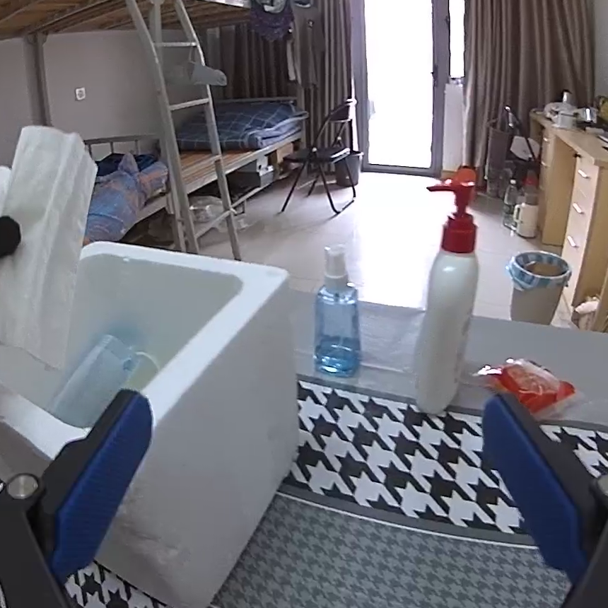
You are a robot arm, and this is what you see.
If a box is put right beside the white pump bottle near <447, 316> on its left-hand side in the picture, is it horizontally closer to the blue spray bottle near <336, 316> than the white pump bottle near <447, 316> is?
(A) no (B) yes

(B) yes

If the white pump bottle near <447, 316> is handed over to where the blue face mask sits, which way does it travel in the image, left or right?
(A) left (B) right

(A) left

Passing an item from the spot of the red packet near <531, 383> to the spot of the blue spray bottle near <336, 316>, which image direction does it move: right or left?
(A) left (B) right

(A) left

